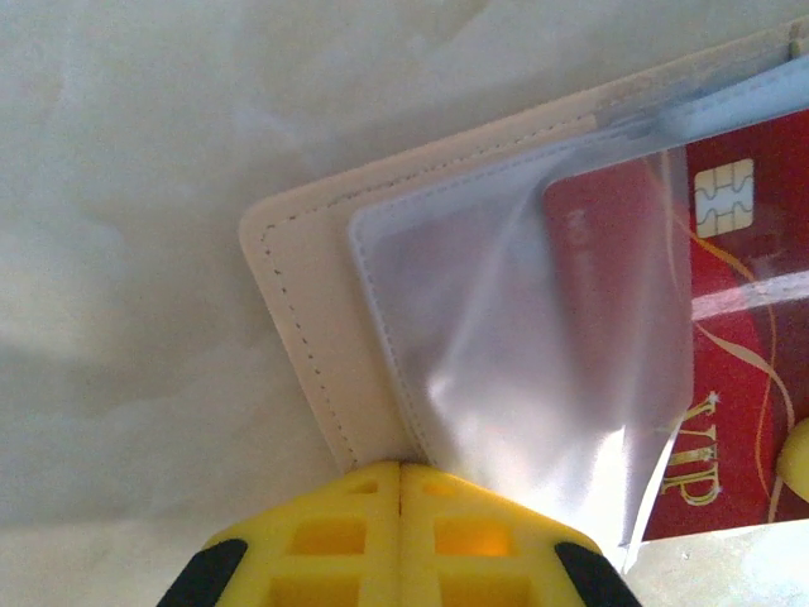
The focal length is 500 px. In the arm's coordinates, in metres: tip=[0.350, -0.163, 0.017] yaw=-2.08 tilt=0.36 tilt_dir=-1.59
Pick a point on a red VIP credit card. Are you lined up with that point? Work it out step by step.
Red VIP credit card: pixel (746, 353)
Going straight down, the gripper lands at: (394, 477)
Error right in the image ~ 0.062 m
Error up in the image ~ 0.026 m
Image right, in the arm's axes = (cos(yaw), sin(yaw)) = (cos(-2.08), sin(-2.08)) = (-0.487, -0.873)
Image up, in the arm's axes = (-sin(yaw), cos(yaw)) = (0.873, -0.487)
Move = error right * image right + error up * image up = 0.062 * (-0.487, -0.873) + 0.026 * (0.873, -0.487) = (-0.007, -0.067) m
New position = tip + move = (0.350, -0.163) + (-0.007, -0.067) = (0.343, -0.230) m
Distance to move = sqrt((-0.007)**2 + (-0.067)**2) = 0.067 m
Lined up (within 0.02 m)? 0.067 >= 0.02, so no
